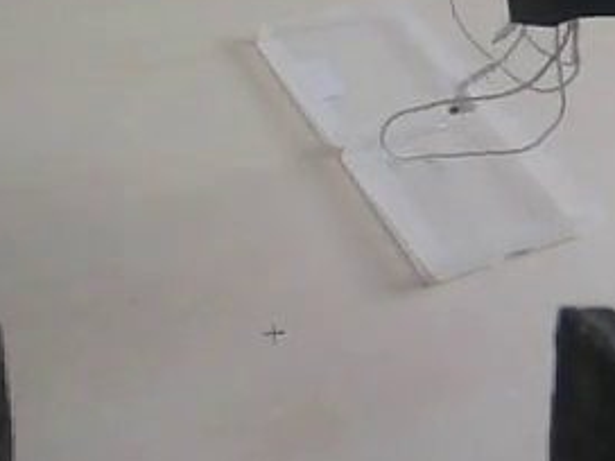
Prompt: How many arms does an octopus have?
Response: An octopus has eight arms.

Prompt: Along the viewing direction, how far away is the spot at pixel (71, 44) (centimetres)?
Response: 59.3 cm

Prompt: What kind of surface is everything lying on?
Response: A plain, pale off-white surface

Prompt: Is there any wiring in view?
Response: Yes, thin grey wires loop down from the top right.

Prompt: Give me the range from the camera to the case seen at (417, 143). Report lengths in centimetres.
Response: 61.9 cm

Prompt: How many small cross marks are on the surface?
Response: There is one small cross mark.

